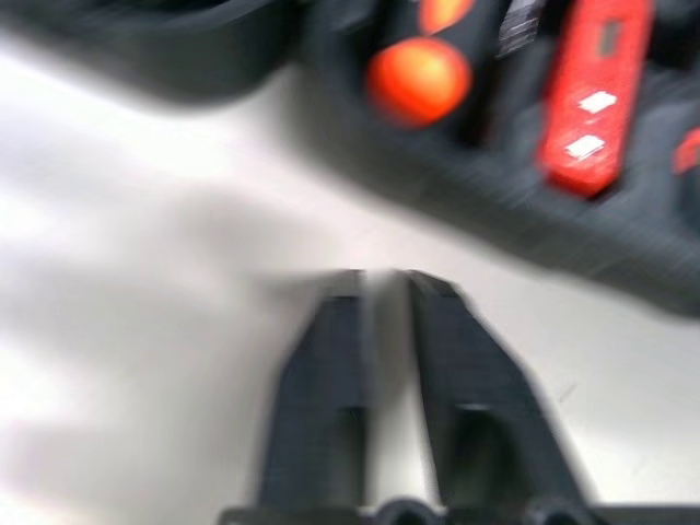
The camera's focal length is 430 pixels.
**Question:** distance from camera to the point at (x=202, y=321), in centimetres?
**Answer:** 9.8 centimetres

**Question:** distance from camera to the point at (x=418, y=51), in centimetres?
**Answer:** 9.9 centimetres

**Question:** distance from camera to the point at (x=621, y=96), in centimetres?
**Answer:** 10.1 centimetres

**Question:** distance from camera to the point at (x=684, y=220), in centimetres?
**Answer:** 9.6 centimetres

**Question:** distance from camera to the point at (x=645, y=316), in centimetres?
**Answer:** 11.0 centimetres

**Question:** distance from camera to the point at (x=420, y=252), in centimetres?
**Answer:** 10.8 centimetres

